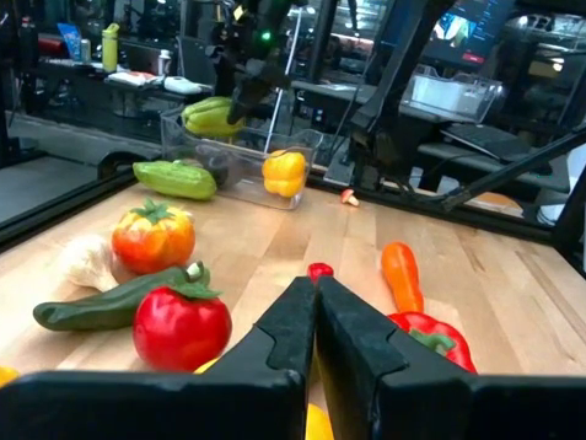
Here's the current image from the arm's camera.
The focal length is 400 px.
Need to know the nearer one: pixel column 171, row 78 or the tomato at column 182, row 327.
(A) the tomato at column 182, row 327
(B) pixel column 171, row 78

A

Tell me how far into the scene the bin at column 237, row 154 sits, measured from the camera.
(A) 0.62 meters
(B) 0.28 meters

A

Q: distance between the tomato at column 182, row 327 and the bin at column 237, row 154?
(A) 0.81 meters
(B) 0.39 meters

B

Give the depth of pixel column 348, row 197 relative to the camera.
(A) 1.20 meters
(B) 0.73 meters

B

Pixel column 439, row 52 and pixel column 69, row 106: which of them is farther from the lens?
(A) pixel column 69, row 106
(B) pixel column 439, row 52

A

